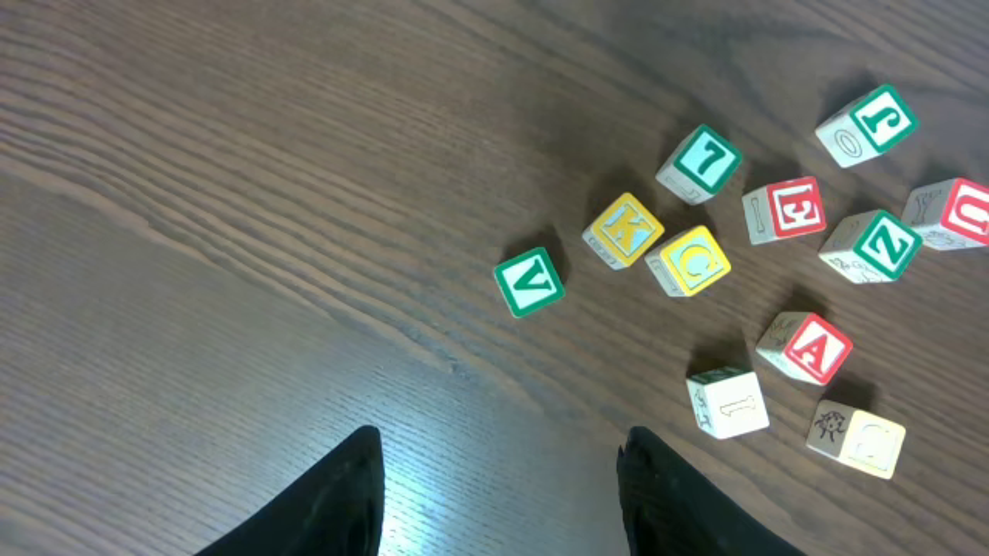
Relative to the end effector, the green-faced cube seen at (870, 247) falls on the right.
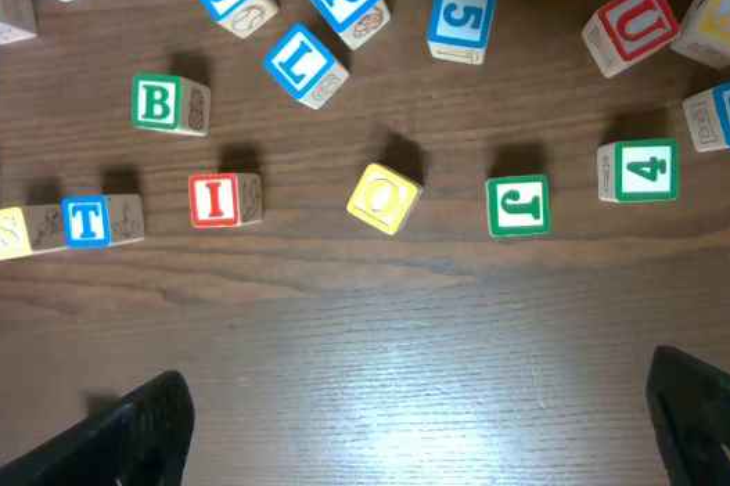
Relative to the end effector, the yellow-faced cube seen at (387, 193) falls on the left.
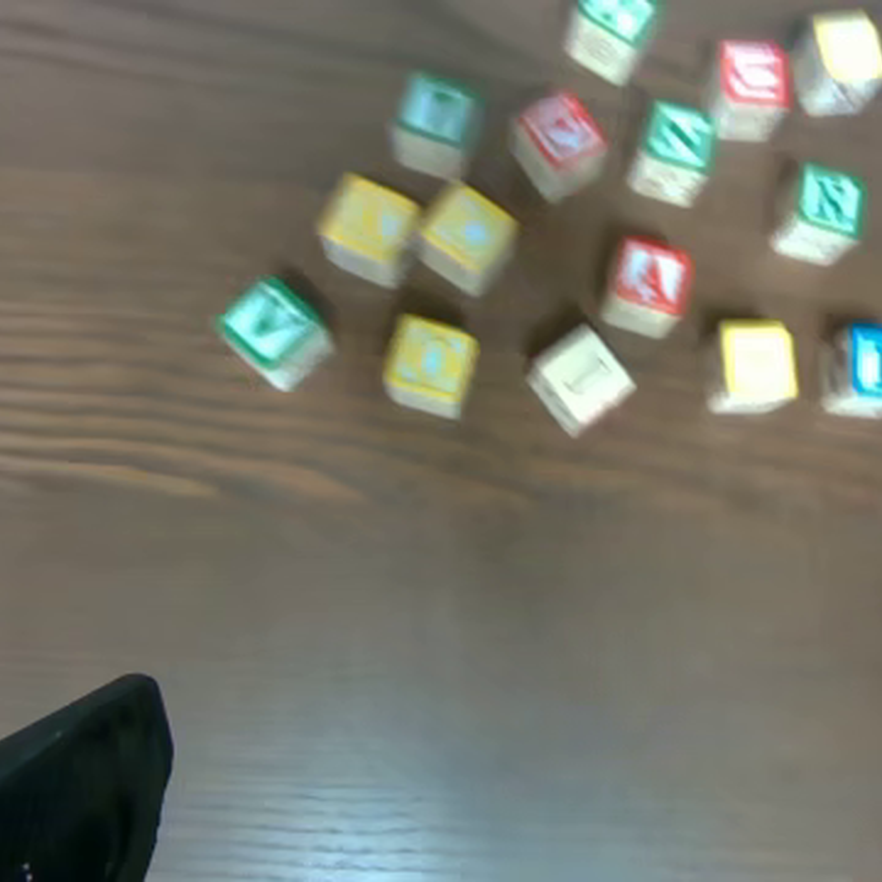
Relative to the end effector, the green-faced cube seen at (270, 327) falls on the left.
